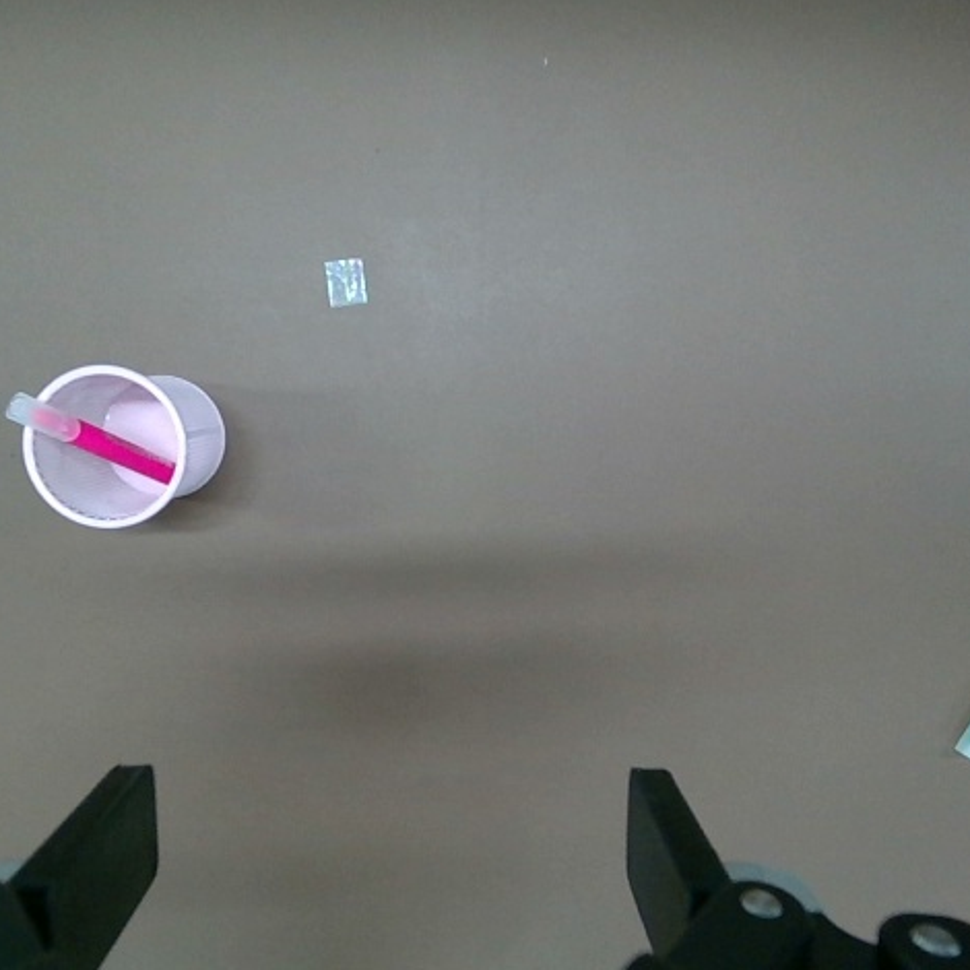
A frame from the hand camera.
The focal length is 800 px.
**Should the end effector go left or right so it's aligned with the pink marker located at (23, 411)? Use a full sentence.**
For alignment with the pink marker located at (23, 411), the direction of travel is left.

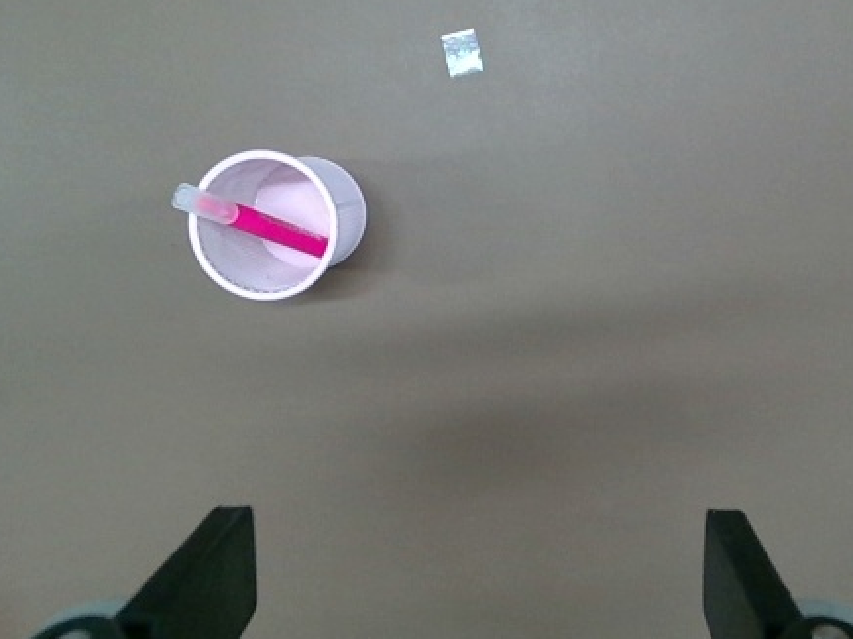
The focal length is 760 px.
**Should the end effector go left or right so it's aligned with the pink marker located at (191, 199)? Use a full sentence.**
For alignment with the pink marker located at (191, 199), the direction of travel is left.

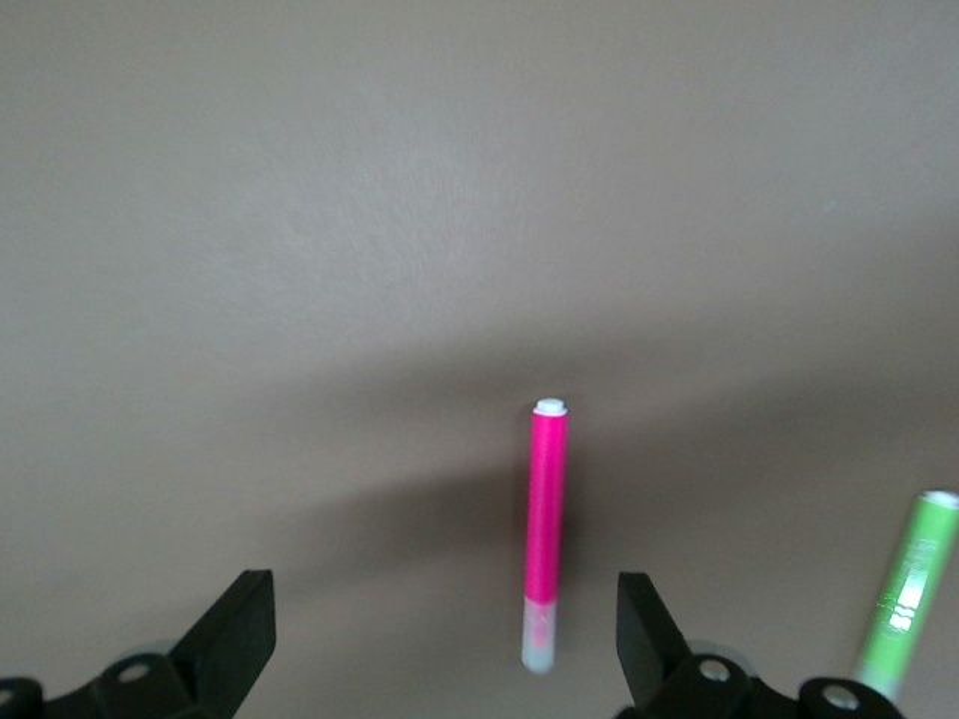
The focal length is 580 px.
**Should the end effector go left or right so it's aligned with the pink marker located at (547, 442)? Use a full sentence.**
For alignment with the pink marker located at (547, 442), the direction of travel is right.

